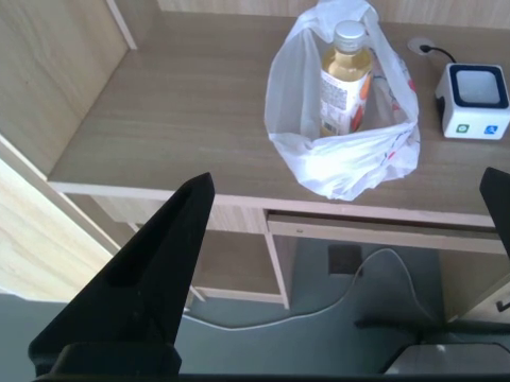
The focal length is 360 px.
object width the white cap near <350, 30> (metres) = 0.034
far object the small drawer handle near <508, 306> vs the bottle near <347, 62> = small drawer handle
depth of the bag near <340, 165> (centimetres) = 43.6
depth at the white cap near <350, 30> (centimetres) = 42.0
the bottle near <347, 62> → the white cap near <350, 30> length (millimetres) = 36
